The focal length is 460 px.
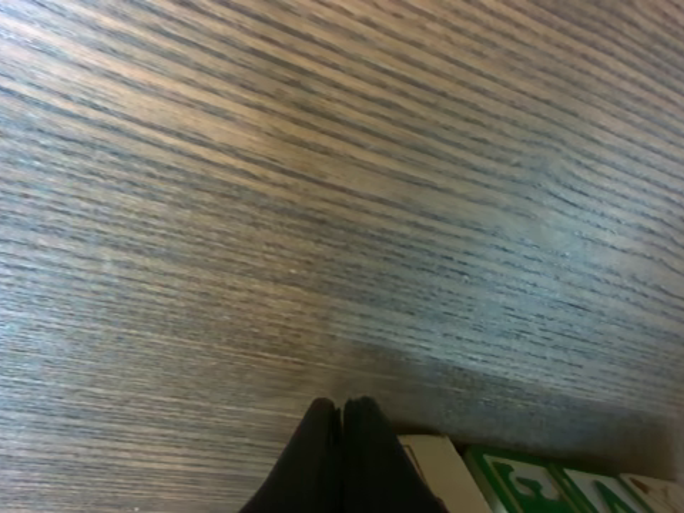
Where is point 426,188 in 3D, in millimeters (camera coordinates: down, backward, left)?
(-14, -98, -18)

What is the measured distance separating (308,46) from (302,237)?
1.43 inches

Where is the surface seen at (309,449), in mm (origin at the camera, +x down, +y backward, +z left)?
(29, -69, 5)

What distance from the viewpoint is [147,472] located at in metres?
0.11

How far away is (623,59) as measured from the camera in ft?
0.32

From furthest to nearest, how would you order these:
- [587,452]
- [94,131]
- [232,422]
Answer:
1. [587,452]
2. [232,422]
3. [94,131]

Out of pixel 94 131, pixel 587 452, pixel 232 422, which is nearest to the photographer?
pixel 94 131

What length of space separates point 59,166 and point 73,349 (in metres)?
0.04

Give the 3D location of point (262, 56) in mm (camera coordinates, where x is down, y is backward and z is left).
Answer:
(-36, -83, 14)

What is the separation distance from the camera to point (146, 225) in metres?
0.09

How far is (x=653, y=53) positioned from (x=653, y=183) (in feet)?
0.10

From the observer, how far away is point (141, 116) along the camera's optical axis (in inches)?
3.24

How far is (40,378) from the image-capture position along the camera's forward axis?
0.311 feet

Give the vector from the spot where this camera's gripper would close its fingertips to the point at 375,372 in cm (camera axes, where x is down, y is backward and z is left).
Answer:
(-0.6, -1.6, -0.8)

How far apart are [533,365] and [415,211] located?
56 millimetres

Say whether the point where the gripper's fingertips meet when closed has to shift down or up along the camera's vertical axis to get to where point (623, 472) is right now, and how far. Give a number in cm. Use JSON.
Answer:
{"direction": "down", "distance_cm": 3.4}

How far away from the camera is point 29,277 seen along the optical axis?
0.09 meters

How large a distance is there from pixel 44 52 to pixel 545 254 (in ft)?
0.35

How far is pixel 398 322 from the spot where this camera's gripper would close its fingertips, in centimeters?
2.6

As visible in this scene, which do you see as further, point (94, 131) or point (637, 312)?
point (637, 312)

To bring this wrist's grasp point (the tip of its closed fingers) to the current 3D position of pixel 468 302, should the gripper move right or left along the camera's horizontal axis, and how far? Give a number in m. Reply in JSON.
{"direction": "right", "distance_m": 0.030}

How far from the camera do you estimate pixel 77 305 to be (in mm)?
91

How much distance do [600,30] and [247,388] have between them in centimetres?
10.8

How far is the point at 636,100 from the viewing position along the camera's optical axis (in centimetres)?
10.0

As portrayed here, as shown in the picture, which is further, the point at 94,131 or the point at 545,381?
the point at 545,381

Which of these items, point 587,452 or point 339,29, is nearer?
point 339,29

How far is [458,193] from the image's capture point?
0.326 feet
